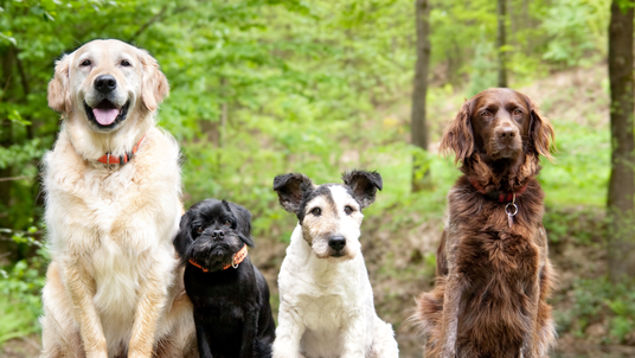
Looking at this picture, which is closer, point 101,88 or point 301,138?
point 101,88

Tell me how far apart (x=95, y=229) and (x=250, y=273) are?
93 centimetres

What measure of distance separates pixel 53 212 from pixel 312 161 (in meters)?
7.97

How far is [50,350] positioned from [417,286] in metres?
8.59

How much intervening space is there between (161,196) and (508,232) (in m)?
2.06

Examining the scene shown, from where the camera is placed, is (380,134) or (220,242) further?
(380,134)

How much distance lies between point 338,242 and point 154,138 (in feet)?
4.65

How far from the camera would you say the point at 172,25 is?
886 centimetres

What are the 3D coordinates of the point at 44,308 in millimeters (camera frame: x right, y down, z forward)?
(-1718, 816, 3622)

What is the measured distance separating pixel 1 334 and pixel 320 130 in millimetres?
7846

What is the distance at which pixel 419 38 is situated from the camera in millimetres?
14350

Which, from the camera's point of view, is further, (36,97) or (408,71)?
(408,71)

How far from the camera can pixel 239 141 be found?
1472 centimetres

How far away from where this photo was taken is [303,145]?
12.0 m

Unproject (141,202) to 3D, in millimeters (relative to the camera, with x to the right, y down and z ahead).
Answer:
(-1030, 135, 3389)

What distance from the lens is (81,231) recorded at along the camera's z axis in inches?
130

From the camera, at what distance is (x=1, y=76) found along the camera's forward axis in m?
8.85

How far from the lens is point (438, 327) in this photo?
12.3ft

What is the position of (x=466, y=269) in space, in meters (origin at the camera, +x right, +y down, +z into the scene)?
(0.89, 0.55, 3.57)

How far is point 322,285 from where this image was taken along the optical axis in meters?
3.35

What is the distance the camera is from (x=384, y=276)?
11.8 m

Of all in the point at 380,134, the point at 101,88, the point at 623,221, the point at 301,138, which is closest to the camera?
the point at 101,88

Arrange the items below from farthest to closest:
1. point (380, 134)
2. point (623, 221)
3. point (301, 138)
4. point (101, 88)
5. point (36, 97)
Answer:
point (380, 134) → point (301, 138) → point (623, 221) → point (36, 97) → point (101, 88)
